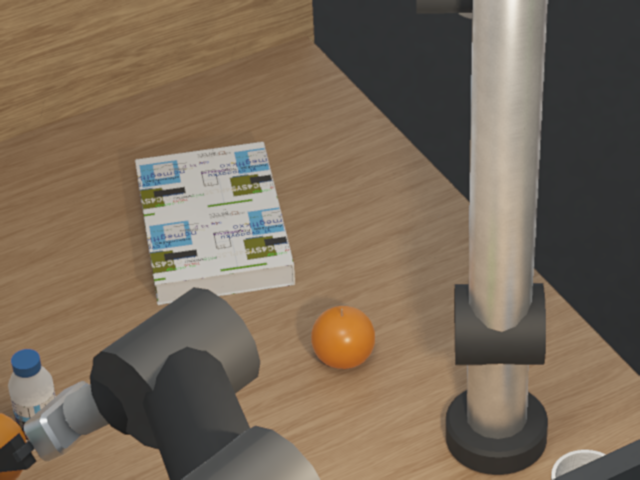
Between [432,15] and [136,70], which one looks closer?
[136,70]

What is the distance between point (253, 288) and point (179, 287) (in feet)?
0.286

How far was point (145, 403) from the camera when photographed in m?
1.645

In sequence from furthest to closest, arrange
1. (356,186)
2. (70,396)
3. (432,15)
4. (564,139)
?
1. (432,15)
2. (564,139)
3. (356,186)
4. (70,396)

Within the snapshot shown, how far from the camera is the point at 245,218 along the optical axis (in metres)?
2.242

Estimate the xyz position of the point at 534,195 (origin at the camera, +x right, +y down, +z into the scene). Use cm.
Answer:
(19.8, -4.1, 173.8)

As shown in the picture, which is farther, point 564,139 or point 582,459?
point 564,139

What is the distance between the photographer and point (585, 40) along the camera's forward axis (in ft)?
12.952

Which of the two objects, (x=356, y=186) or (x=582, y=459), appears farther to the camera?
(x=356, y=186)

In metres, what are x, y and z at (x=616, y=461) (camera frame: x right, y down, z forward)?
(0.212, 0.159, 1.346)

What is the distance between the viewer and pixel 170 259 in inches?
86.30

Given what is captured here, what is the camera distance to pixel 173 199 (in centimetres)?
227.5

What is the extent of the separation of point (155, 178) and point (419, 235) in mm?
333

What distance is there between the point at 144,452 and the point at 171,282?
9.34 inches

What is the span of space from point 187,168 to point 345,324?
0.377 meters

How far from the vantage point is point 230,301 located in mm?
2180

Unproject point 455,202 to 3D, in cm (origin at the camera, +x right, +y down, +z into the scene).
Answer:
(16.6, -4.6, 229.8)

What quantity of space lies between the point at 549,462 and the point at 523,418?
5.8 cm

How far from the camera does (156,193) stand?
228.5 centimetres

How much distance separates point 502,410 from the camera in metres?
1.924

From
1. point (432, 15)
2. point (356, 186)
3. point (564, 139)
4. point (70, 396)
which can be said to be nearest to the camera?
point (70, 396)

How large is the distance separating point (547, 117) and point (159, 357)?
221.7cm

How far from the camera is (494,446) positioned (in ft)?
6.376
